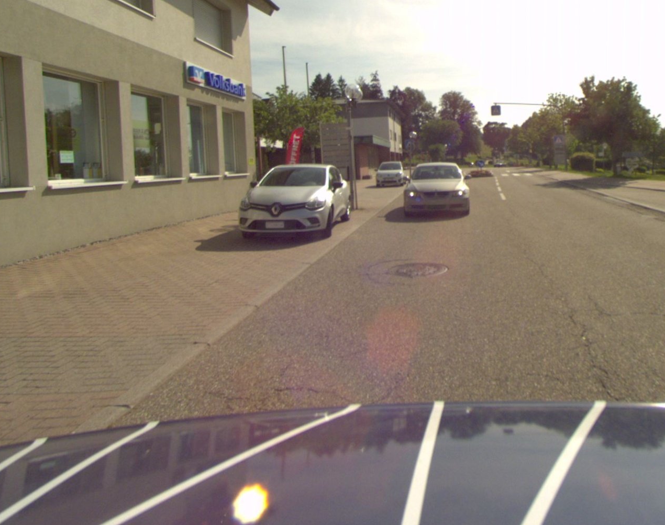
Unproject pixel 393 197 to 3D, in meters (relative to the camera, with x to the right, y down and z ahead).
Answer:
(2.69, -2.76, 20.24)

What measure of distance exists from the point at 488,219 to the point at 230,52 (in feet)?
30.0

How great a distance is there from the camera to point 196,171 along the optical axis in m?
14.0

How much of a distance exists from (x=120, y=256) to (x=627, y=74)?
25215mm

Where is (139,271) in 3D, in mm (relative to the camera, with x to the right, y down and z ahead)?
(-2788, 46, 8250)

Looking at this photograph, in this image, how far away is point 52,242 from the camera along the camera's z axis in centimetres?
874

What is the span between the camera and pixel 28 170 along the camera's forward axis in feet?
26.9

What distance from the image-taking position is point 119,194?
400 inches

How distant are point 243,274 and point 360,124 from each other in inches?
2182

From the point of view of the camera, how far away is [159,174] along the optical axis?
12.1 meters

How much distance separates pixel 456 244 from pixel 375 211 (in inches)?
262

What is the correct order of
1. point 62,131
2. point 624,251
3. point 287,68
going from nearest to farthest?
point 624,251
point 62,131
point 287,68

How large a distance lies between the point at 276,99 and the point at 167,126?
9.17 metres

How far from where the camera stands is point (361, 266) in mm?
7693

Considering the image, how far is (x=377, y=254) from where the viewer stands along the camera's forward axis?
8.55 m

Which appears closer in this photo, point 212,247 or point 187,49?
point 212,247

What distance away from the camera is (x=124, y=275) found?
7998mm

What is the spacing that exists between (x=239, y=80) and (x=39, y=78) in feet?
23.2

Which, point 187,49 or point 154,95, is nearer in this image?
point 154,95

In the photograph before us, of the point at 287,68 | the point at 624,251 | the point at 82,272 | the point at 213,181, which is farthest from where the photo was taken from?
the point at 287,68

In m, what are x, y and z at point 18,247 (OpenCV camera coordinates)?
(-4.35, -0.34, 8.18)

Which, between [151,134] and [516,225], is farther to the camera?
[151,134]

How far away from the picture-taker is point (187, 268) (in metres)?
8.24
